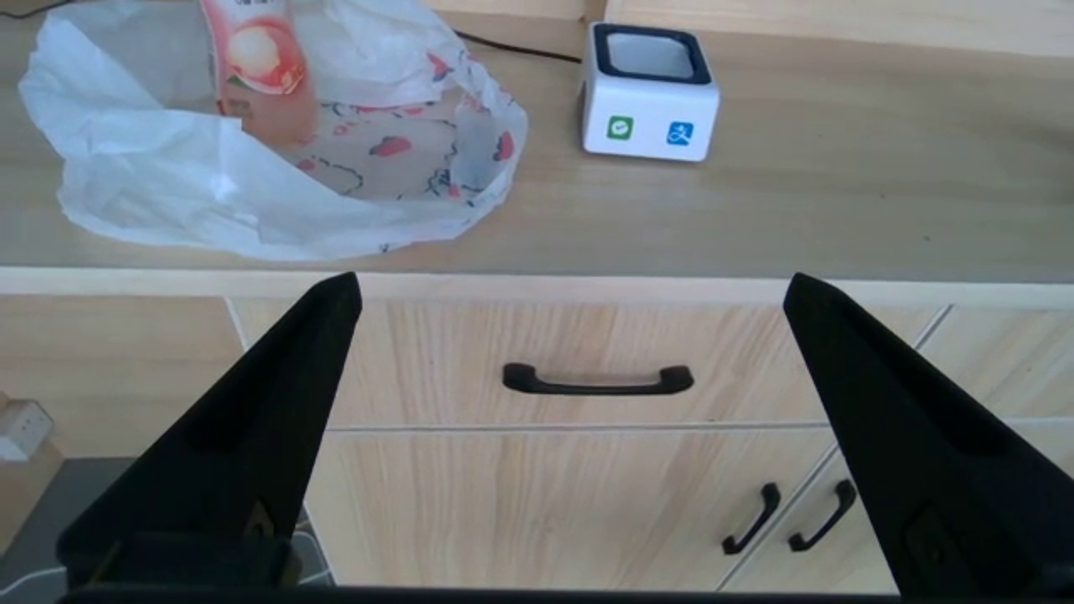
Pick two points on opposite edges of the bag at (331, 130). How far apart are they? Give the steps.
True span: about 25.4 cm
Opposite edges: (41, 130), (527, 130)
Span in the image = 527 - 41 = 486 px
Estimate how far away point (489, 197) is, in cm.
32.6
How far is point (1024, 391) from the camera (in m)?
0.44
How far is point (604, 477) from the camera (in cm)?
47.5
